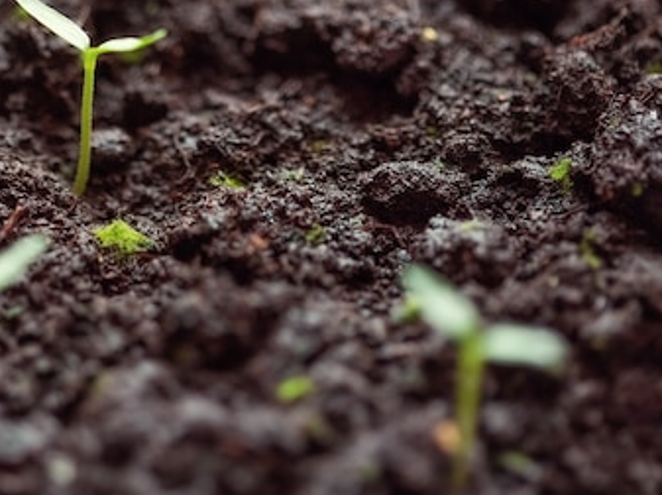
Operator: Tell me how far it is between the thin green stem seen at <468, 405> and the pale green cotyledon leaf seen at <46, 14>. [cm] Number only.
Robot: 7.6
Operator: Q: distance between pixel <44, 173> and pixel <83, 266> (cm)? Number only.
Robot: 2.1
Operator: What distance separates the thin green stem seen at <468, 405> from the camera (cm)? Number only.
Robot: 20.4
